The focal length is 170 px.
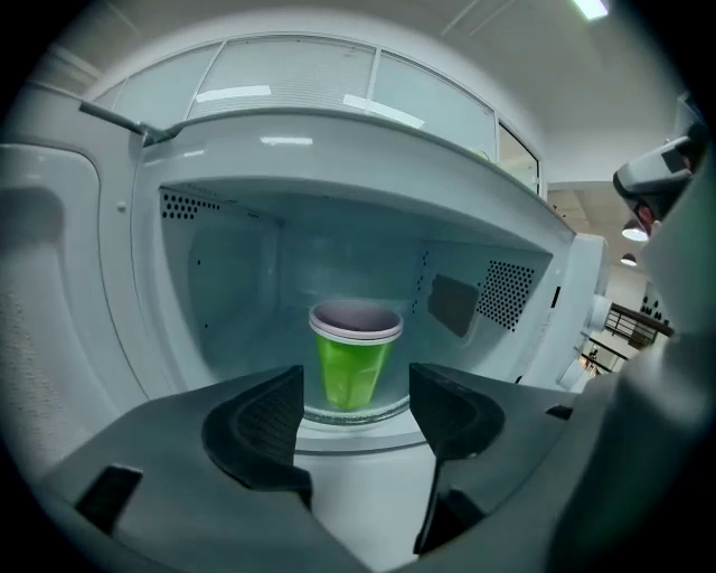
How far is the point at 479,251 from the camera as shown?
0.20m

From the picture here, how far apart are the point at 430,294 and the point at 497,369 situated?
179 mm

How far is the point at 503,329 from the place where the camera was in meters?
0.14

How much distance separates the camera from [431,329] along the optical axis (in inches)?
10.93

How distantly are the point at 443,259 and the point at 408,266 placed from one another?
111 millimetres

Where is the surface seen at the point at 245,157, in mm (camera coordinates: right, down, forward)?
(-56, -62, 62)

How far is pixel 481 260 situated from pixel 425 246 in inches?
6.35

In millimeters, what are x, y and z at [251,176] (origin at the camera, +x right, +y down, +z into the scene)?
(-59, -59, 74)

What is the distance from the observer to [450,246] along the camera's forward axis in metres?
0.26

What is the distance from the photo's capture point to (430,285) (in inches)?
12.15

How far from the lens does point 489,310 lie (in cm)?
17.1

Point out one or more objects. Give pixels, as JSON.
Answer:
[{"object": "microwave", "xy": [223, 280]}, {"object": "glass turntable", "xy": [395, 406]}]

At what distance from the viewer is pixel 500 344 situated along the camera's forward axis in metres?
0.15

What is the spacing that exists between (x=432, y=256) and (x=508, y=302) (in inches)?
7.32

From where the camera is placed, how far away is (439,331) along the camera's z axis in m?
0.26
